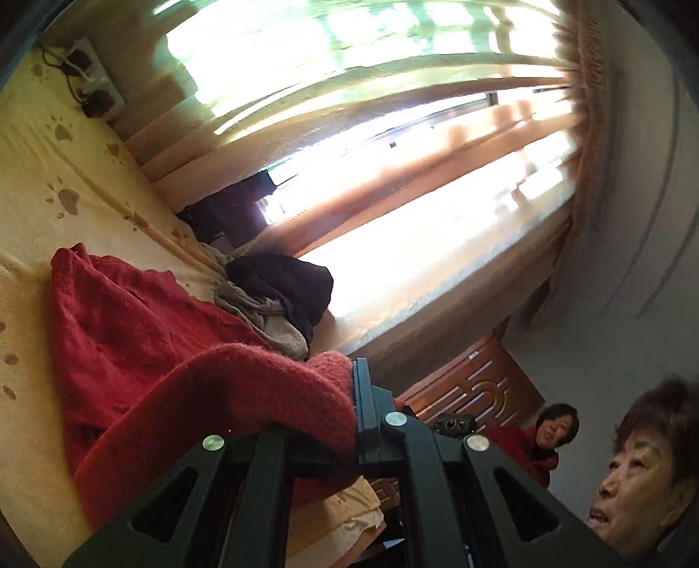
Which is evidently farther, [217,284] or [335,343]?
[335,343]

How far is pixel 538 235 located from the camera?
3.453 ft

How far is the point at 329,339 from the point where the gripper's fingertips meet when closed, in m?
0.83

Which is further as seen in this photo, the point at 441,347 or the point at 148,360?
the point at 441,347

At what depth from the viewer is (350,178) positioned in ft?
2.08

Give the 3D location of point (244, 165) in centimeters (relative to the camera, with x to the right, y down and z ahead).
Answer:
(-19.4, -25.8, 45.5)

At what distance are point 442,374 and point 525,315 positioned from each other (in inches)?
39.43

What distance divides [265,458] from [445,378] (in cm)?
240.6

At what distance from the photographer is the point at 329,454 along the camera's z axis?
0.07 metres

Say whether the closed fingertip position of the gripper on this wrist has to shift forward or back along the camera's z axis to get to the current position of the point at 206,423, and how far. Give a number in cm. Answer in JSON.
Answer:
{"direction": "back", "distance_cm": 4.8}

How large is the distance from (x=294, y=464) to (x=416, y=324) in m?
0.98

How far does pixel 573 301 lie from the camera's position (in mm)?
1865

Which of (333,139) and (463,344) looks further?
(463,344)

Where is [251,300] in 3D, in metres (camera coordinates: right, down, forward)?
(-0.182, 0.005, 0.510)

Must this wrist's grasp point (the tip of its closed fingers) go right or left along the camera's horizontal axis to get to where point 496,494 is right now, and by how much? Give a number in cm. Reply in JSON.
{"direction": "right", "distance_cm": 3.5}

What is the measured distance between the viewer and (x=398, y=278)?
3.211 feet

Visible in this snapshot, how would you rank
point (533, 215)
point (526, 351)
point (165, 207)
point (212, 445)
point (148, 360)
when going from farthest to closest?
point (526, 351)
point (533, 215)
point (165, 207)
point (148, 360)
point (212, 445)

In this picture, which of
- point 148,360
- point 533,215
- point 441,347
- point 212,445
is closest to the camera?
point 212,445

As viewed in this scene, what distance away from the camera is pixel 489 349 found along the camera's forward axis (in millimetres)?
2226

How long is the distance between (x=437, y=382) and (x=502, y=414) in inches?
26.92

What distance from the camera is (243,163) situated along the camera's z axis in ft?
1.48

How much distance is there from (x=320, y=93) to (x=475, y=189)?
0.74 metres

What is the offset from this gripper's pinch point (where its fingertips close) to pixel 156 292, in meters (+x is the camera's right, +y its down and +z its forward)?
(-0.243, -0.042, 0.157)

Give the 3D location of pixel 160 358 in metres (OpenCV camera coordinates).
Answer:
(-0.186, 0.061, 0.221)

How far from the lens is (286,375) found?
0.08 meters

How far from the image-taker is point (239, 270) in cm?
56.0

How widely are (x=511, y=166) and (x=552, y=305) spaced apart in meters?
1.79
